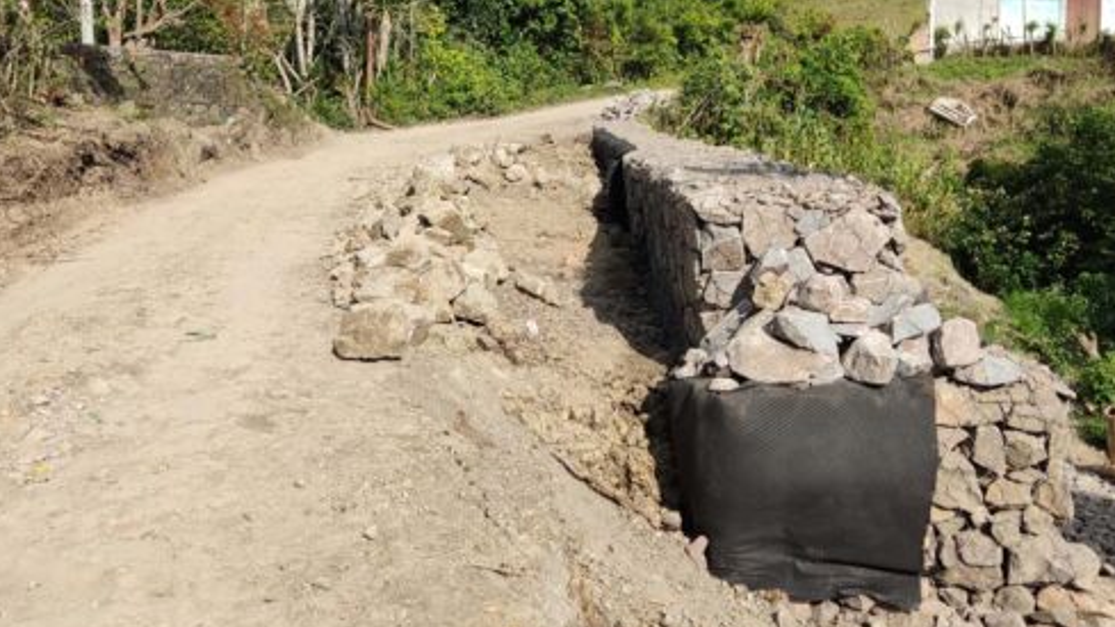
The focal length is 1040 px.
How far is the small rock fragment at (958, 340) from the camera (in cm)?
538.3
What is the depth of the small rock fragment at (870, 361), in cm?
512.5
